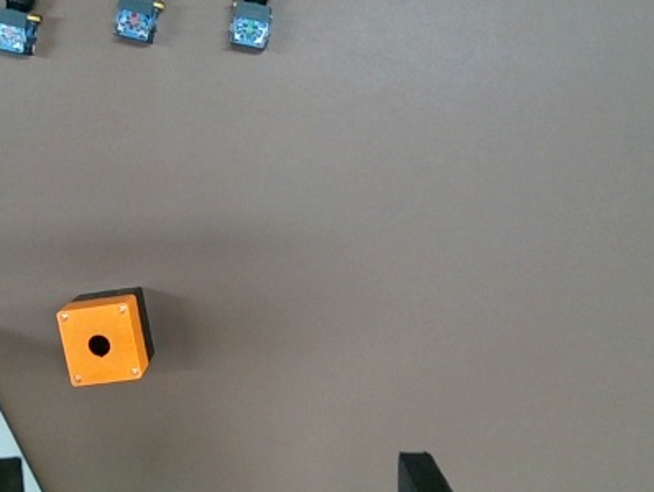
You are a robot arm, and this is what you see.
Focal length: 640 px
Distance, the surface at <437, 366> to the surface at <148, 264>? Measure in cm. Digits only. Answer: 32.0
How far back from the lens is the surface at <444, 12>? Measure in cm. Digits only. Answer: 61.5
If I'm looking through this camera, how far away is the surface at <148, 264>? Measure in cm. Digits only. Answer: 64.6
Measure the surface at <396, 387> to the surface at <122, 459>, straight line. Measure in cm. Digits only. Answer: 31.2
Find the distance between the surface at <336, 382> and the camera. Measure in cm. Digits only. Answer: 68.3
Camera distance of the surface at <158, 364>? Measure in cm. Digits only. Answer: 66.8
